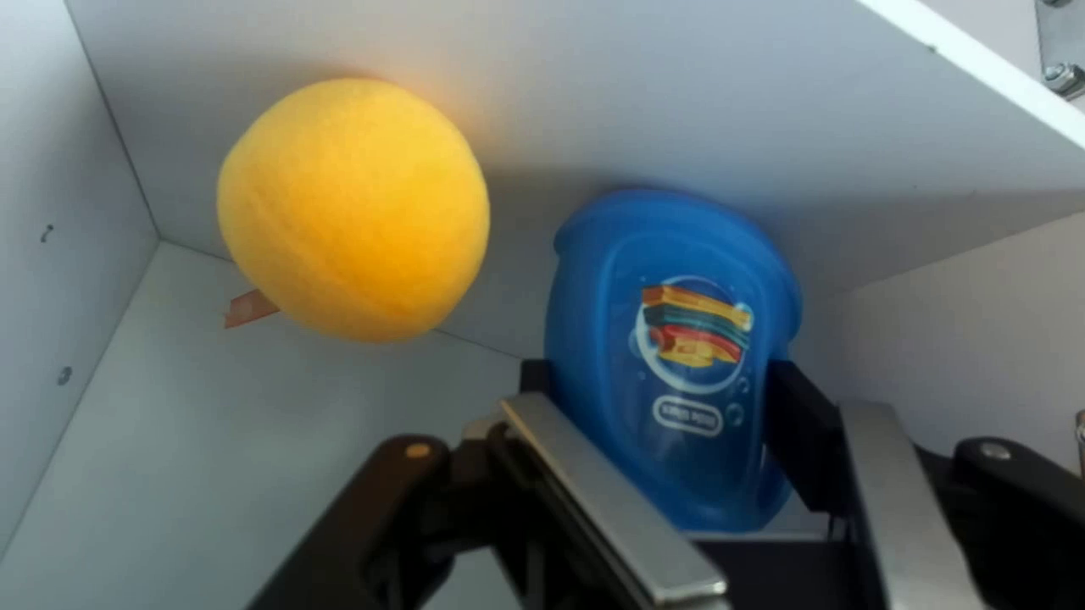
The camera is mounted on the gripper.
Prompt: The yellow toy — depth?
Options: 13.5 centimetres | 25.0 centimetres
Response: 13.5 centimetres

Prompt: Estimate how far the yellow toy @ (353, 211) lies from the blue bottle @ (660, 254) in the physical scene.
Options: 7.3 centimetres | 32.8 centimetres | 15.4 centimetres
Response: 7.3 centimetres

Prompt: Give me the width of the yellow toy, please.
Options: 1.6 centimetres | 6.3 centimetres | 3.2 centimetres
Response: 6.3 centimetres

